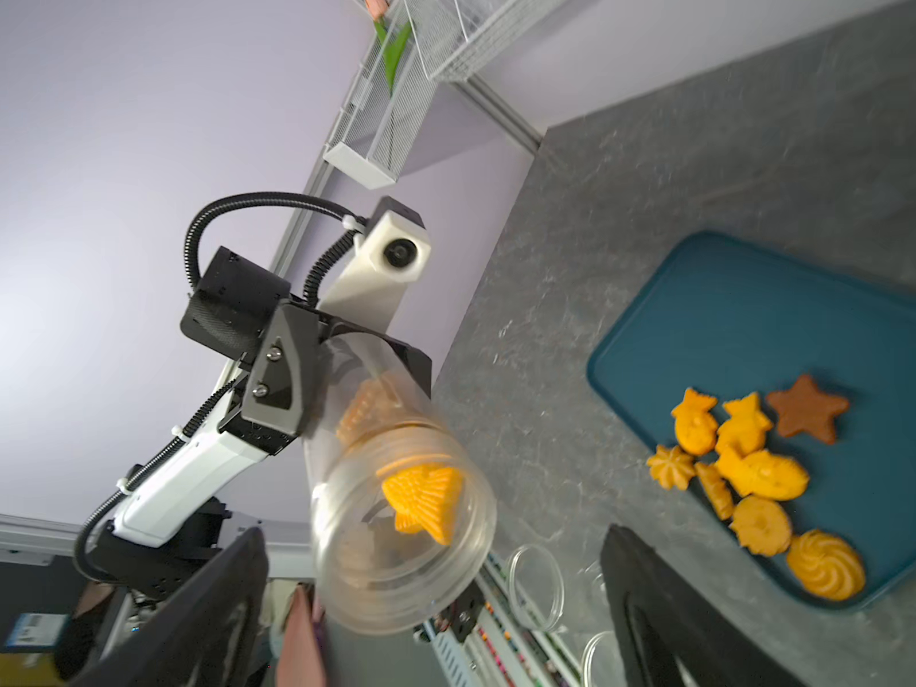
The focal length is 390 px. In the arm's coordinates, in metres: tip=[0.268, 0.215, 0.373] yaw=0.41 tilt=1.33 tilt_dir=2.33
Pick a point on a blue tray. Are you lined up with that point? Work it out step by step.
Blue tray: at (739, 317)
Where the gripper would land, going straight down: (871, 632)
Offset right in the image ≈ 0.029 m (as if seen from straight overhead; perspective puts the point's pixel left of the landing spot)
Offset up in the image ≈ 0.243 m
Image right, in the arm's axes = (cos(yaw), sin(yaw)) = (cos(0.41), sin(0.41)) = (0.917, 0.399)
Image up, in the arm's axes = (-sin(yaw), cos(yaw)) = (-0.399, 0.917)
Move = offset right × image right + offset up × image up = 0.029 × (0.917, 0.399) + 0.243 × (-0.399, 0.917) = (-0.070, 0.234) m
Target = tip + move = (0.268, 0.215) + (-0.070, 0.234) = (0.198, 0.449) m
Length of the move = √((-0.070)² + 0.234²) = 0.244 m
Lined up (within 0.02 m)? 0.244 ≥ 0.02, so no
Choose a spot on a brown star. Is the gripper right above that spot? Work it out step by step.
Brown star: at (807, 408)
Where the gripper would land, going straight down: (871, 632)
Offset right in the image ≈ 0.038 m (as if seen from straight overhead; perspective puts the point's pixel left of the landing spot)
Offset up in the image ≈ 0.136 m
Image right, in the arm's axes = (cos(yaw), sin(yaw)) = (cos(0.41), sin(0.41)) = (0.917, 0.399)
Image up, in the arm's axes = (-sin(yaw), cos(yaw)) = (-0.399, 0.917)
Move = offset right × image right + offset up × image up = 0.038 × (0.917, 0.399) + 0.136 × (-0.399, 0.917) = (-0.019, 0.140) m
Target = tip + move = (0.268, 0.215) + (-0.019, 0.140) = (0.249, 0.355) m
Length of the move = √((-0.019)² + 0.140²) = 0.141 m
Lined up (within 0.02 m)? 0.141 ≥ 0.02, so no
